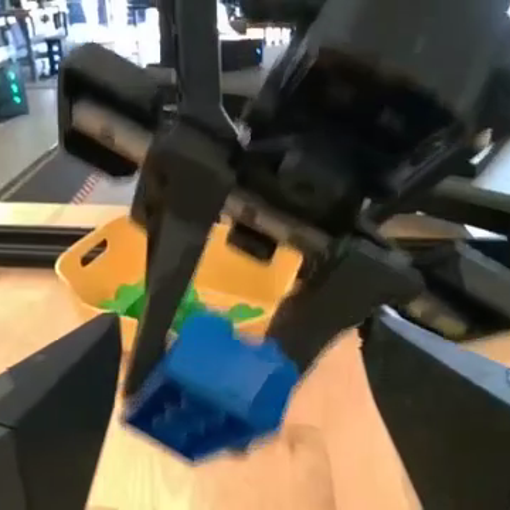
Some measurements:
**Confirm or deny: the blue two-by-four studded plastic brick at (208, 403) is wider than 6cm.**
no

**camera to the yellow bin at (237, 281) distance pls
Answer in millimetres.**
482mm

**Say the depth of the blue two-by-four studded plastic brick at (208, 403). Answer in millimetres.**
115mm

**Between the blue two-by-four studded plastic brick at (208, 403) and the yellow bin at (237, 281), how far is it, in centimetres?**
36.9cm

